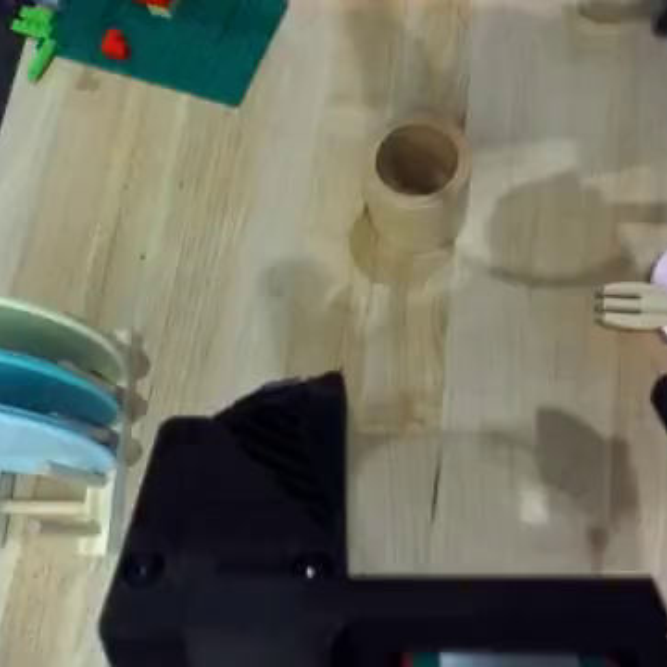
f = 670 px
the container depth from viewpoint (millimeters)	392
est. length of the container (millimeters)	75
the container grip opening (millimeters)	52
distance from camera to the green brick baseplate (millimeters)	465
